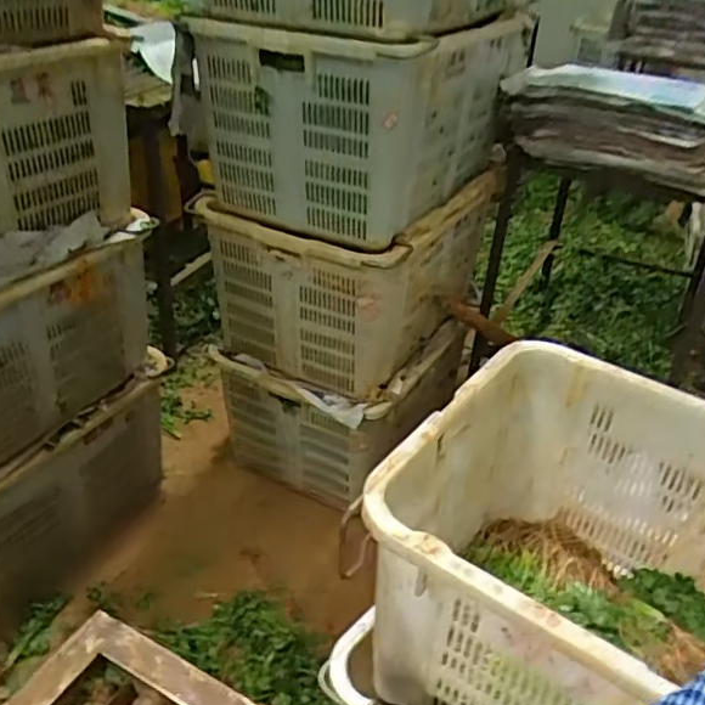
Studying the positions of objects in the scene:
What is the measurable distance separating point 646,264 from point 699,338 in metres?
0.54

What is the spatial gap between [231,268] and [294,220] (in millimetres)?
202

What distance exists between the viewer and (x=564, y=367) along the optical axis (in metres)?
1.00

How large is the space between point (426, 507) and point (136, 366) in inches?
32.23

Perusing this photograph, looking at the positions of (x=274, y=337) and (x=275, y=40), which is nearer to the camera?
(x=275, y=40)

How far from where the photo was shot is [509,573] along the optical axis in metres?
0.99

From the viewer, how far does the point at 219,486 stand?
5.487 ft

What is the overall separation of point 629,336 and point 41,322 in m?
1.98

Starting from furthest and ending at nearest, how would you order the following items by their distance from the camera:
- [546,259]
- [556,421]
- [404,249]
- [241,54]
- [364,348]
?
1. [546,259]
2. [364,348]
3. [404,249]
4. [241,54]
5. [556,421]

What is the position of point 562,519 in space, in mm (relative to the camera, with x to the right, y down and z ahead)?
(344, 274, 1119)

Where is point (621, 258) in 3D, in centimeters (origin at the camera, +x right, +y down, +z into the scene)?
(107.7, -37.6, 276.0)

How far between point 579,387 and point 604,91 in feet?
2.87

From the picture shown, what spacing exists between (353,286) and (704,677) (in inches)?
41.46

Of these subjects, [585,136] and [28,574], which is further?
[585,136]

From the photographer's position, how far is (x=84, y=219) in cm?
124.7

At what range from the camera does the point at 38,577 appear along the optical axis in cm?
139.3

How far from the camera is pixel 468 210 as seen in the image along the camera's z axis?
5.120ft

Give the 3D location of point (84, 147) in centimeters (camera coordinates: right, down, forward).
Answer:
(-46.6, -35.6, 121.3)

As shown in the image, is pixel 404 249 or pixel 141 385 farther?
pixel 141 385

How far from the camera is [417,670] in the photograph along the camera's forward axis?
2.647 ft

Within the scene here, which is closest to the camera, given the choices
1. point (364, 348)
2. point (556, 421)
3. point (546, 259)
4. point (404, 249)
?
point (556, 421)

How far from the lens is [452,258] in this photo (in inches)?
62.93

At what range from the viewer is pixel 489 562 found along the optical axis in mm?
1021
